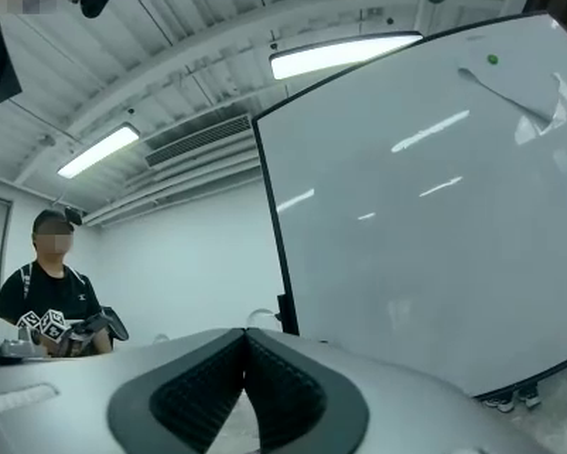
(1) Which object has the greater depth, the point at (420, 338) or the point at (108, 55)?
Solution: The point at (108, 55)
(2) Which object has the greater depth, the point at (405, 53) or the point at (208, 176)?
Solution: The point at (208, 176)
(3) Which object has the greater depth, the point at (205, 324) or the point at (307, 84)?
Solution: The point at (205, 324)
